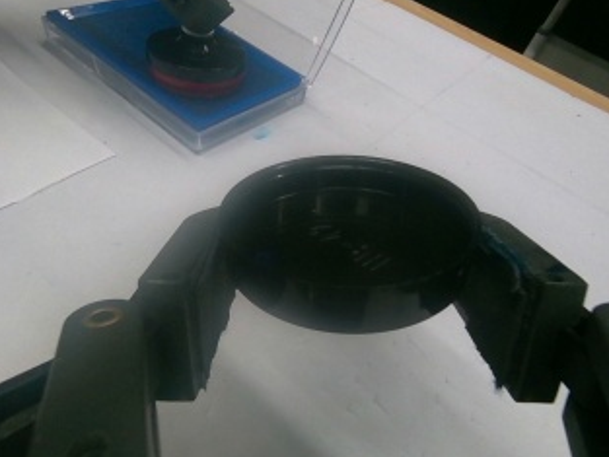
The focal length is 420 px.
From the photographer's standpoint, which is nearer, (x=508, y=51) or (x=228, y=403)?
(x=228, y=403)

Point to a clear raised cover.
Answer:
(323, 32)

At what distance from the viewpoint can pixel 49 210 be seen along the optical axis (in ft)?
0.570

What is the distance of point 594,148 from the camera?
1.003 feet

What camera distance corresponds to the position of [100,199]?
18.3 cm

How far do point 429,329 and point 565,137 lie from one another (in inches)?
8.82

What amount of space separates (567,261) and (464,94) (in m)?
0.158

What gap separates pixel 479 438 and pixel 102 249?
0.513 feet

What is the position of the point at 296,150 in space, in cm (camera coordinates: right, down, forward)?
(-0.4, -4.3, 23.2)

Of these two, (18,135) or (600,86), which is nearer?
(18,135)

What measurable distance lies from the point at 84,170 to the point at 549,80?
1.428 ft

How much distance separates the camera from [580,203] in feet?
0.841

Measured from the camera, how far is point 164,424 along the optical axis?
0.426 feet

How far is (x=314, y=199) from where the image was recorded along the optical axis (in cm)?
9.6

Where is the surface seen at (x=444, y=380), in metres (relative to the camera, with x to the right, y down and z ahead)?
(0.053, 0.057, 0.159)

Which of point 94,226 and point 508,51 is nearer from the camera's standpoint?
point 94,226

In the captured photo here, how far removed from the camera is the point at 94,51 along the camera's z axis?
0.231 metres

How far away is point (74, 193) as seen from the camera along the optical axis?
0.596ft
